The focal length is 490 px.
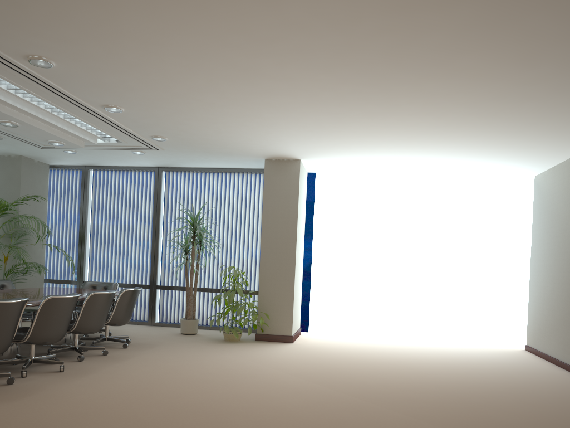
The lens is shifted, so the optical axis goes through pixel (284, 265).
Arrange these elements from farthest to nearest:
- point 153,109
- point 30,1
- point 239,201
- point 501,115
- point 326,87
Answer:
point 239,201 → point 153,109 → point 501,115 → point 326,87 → point 30,1

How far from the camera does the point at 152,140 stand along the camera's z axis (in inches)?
288

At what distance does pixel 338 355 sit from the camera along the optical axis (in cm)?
718

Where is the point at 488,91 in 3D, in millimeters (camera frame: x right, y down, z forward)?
(1944, -1671, 4689)

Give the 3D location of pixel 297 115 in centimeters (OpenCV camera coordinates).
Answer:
(15, -176, 572)

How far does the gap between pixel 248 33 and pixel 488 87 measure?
7.72 feet

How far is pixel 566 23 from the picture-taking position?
11.1 feet

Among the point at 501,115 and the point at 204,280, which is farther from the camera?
the point at 204,280

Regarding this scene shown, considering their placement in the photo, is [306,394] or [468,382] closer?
[306,394]

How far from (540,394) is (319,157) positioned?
4.63 metres

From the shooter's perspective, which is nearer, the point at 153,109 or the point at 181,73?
the point at 181,73

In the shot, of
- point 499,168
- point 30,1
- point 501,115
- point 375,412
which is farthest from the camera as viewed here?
point 499,168

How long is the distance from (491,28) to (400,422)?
3137 millimetres

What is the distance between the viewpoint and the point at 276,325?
26.8ft

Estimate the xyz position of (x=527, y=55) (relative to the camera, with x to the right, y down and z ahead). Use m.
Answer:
(1.92, -1.67, 3.89)

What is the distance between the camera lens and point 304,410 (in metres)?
4.39

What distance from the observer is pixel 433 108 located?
17.3 feet

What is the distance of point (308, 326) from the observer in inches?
1387

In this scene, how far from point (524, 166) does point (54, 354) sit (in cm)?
748

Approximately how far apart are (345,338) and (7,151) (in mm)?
6843

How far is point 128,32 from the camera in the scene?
382 cm

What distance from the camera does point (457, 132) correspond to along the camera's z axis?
6.14m

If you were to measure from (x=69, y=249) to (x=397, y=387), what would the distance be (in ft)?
24.0
